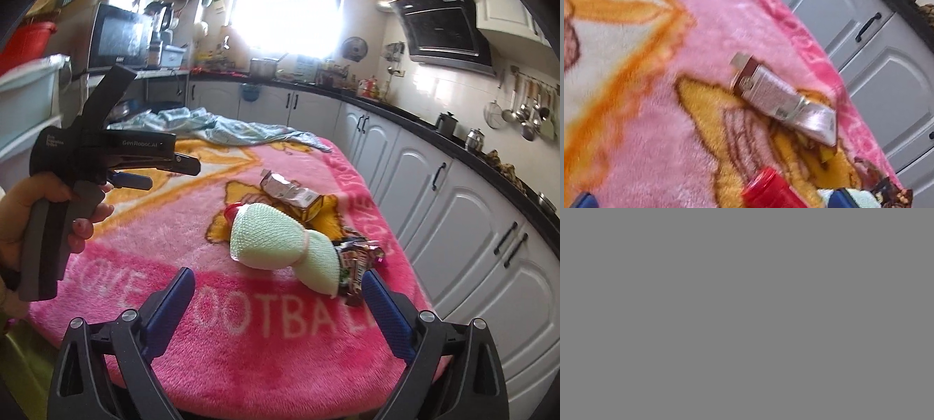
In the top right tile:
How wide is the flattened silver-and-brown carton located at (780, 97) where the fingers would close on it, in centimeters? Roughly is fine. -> Close to 4 centimeters.
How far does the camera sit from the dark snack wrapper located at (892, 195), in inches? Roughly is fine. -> Close to 10 inches.
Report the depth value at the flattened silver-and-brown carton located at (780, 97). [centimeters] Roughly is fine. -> Looks like 27 centimeters.
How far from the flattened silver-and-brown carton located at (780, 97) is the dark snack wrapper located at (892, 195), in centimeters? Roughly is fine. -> roughly 17 centimeters
